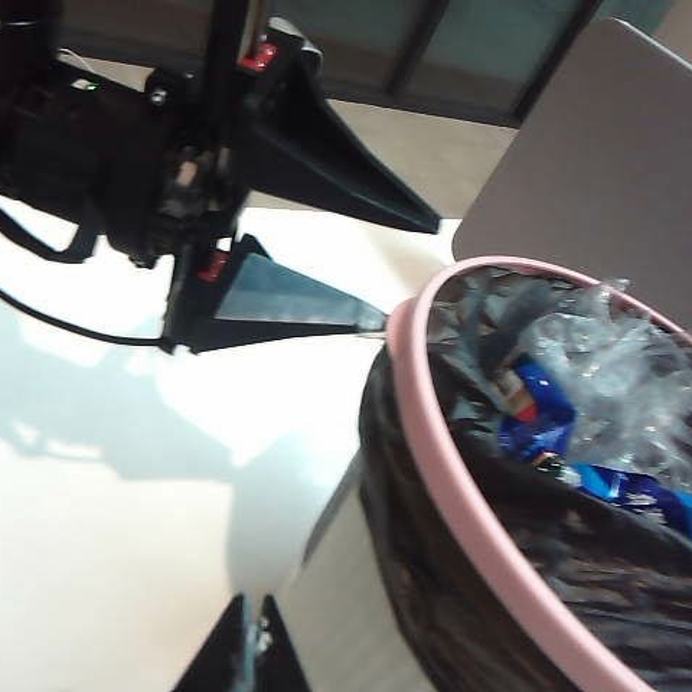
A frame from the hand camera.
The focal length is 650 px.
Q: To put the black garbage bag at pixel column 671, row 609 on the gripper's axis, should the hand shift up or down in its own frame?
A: It's down in the gripper's frame.
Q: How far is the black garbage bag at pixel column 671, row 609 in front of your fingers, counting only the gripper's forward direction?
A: About 7.2 centimeters along the axis.
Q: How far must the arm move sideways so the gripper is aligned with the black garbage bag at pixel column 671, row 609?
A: Around 12.0 centimeters to the right.
